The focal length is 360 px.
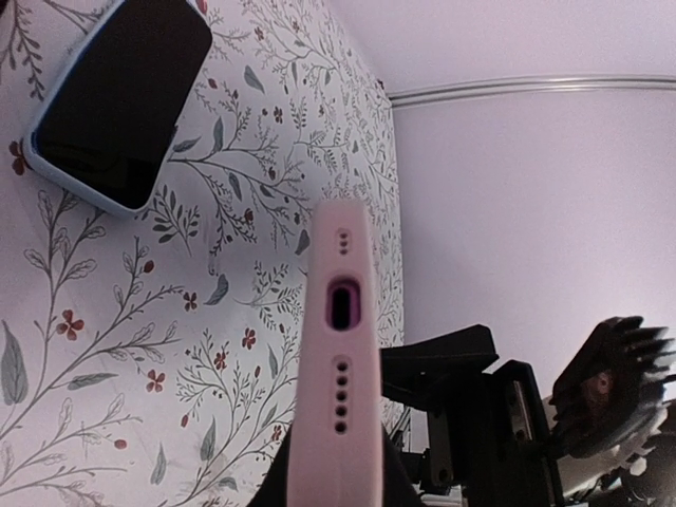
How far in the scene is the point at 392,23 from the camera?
0.527m

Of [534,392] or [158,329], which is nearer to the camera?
[534,392]

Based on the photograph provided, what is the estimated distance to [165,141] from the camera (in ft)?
0.581

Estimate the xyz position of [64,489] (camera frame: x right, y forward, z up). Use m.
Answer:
(-0.127, 0.109, -0.113)

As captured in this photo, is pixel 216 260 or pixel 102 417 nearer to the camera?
pixel 102 417

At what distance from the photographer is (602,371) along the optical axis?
0.307 feet

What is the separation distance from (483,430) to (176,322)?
181 mm

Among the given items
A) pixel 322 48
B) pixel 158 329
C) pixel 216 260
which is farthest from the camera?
pixel 322 48

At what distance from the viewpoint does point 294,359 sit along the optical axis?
0.322 metres

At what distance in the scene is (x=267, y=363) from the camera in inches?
11.13

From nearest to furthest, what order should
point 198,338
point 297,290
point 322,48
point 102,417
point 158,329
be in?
1. point 102,417
2. point 158,329
3. point 198,338
4. point 297,290
5. point 322,48

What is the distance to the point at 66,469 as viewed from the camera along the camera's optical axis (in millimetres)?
113

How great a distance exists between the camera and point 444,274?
772 millimetres

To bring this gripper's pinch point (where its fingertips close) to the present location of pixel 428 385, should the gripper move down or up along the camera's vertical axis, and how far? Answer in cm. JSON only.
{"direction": "down", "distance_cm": 2.2}

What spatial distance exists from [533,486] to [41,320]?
0.729ft

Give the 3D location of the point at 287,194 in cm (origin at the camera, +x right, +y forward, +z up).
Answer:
(-4.3, 32.8, 5.0)

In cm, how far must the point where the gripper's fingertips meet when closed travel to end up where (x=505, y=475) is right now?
9.5

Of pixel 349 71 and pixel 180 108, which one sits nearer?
pixel 180 108

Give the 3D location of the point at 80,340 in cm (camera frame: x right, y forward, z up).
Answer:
(-11.9, 13.6, -4.3)

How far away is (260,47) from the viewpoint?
0.288 m

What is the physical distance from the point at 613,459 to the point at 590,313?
646mm

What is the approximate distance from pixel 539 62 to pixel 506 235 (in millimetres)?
389

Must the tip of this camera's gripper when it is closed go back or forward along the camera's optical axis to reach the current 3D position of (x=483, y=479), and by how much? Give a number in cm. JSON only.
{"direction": "forward", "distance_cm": 4.7}

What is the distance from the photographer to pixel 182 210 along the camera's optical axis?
206 millimetres

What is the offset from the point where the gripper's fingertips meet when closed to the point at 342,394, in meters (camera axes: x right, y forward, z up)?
(0.001, -0.036, 0.027)

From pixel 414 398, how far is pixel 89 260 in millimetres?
185
